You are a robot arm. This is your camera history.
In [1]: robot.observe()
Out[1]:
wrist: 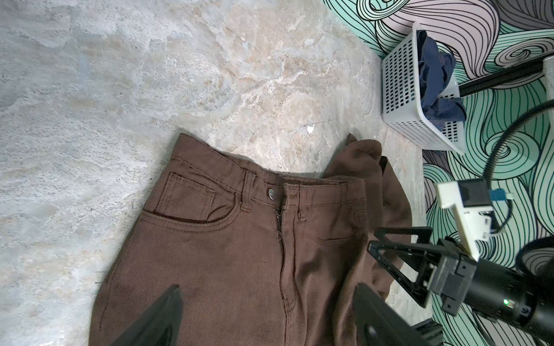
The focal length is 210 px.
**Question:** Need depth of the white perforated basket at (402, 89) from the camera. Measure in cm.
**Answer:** 55.1 cm

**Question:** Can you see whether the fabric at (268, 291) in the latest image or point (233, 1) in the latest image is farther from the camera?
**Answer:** Point (233, 1) in the latest image

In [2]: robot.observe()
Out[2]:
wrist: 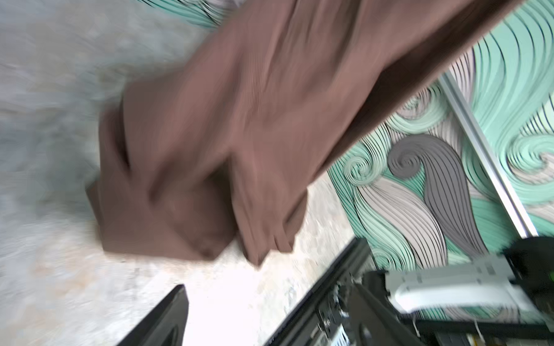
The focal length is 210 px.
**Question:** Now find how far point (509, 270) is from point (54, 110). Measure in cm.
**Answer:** 71.0 cm

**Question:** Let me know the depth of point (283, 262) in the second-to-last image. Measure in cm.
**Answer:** 29.7 cm

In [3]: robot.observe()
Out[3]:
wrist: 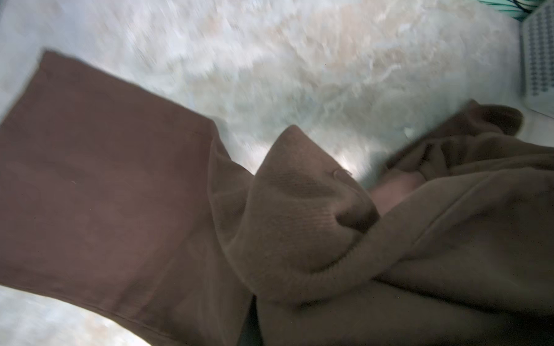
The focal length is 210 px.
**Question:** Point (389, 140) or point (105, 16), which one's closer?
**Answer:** Point (105, 16)

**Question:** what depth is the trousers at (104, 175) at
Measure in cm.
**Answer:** 21.8 cm

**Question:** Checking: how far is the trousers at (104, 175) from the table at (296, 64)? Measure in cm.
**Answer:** 28.1 cm

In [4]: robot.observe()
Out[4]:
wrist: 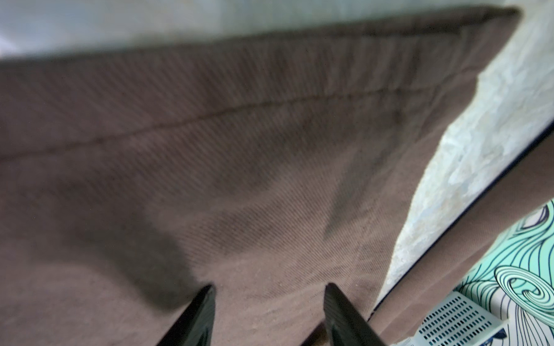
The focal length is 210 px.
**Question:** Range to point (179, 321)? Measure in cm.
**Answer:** 6.8 cm

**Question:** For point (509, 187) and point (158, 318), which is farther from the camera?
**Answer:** Point (509, 187)

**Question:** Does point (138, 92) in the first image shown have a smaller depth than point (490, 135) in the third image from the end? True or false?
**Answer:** True

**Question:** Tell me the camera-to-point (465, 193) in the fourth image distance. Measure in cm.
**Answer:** 16.6 cm

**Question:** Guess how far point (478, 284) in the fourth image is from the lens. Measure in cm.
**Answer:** 59.6 cm

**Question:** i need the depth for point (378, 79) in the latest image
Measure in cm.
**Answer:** 6.5 cm

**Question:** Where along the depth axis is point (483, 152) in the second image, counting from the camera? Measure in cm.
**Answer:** 55.4 cm

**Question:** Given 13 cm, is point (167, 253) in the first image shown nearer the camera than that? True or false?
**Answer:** False

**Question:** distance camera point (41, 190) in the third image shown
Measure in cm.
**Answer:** 20.0 cm

